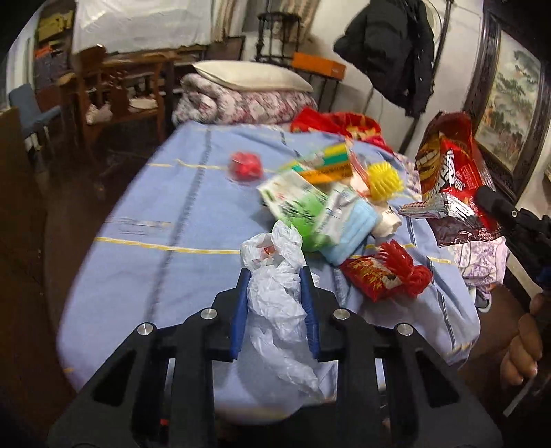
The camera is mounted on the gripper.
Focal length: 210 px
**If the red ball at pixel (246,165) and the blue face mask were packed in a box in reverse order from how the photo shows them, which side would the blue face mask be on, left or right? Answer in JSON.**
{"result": "left"}

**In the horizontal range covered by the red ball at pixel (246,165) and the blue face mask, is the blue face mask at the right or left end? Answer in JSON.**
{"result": "right"}

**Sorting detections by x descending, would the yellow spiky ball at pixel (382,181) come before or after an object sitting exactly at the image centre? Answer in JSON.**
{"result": "before"}

